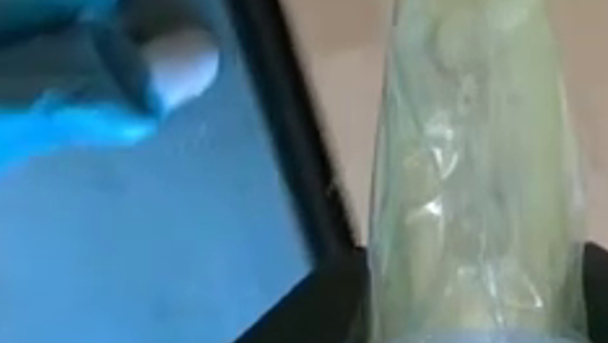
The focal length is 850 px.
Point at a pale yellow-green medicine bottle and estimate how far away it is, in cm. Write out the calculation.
Pixel: (476, 203)
Edges: (372, 194), (580, 194)
Size in the image = 580 - 372 = 208 px
Actual size ~ 2.5 cm
Depth = focal length * actual size / size in the image = 850 * 2.5 / 208 = 10.2 cm
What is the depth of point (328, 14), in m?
0.381
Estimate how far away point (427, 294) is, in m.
0.091
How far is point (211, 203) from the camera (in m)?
1.468
